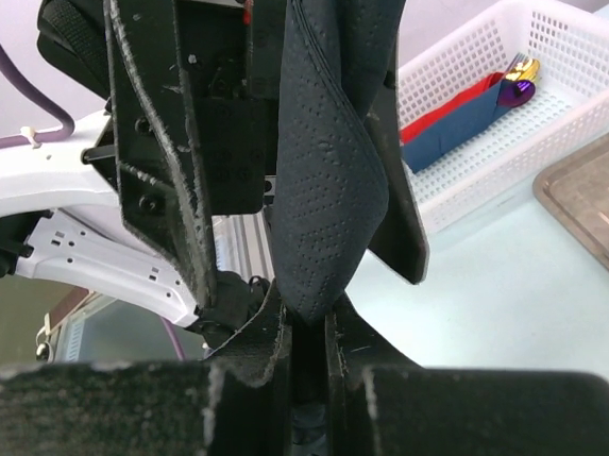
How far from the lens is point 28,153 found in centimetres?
32.8

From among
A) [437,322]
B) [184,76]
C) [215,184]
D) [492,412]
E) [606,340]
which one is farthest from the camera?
[437,322]

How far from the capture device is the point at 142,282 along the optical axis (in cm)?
47.6

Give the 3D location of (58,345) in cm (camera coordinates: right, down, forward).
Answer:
(-52.8, 25.4, 89.3)

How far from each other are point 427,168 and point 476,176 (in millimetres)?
172

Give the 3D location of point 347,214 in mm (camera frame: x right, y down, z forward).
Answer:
(9, -3, 92)

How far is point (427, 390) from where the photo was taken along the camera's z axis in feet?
0.105

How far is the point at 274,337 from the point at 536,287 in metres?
0.462

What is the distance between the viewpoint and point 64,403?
0.032 metres

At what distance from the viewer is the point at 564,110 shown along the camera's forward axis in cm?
56.9

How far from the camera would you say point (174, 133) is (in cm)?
13.1

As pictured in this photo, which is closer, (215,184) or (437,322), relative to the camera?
(215,184)

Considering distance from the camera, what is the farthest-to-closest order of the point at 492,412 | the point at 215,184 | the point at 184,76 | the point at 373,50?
1. the point at 215,184
2. the point at 184,76
3. the point at 373,50
4. the point at 492,412

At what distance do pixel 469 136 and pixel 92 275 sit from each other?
541 mm

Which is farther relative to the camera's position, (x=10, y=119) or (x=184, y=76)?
(x=10, y=119)

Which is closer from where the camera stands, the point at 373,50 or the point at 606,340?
the point at 373,50

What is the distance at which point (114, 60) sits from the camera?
0.487ft

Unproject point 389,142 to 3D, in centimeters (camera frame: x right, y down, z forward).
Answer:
(3.1, -3.1, 15.0)

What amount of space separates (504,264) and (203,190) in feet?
1.526

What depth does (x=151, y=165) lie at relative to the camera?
0.523 ft

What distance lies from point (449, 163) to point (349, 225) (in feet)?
1.889

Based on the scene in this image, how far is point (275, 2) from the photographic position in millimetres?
170

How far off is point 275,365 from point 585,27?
629 mm
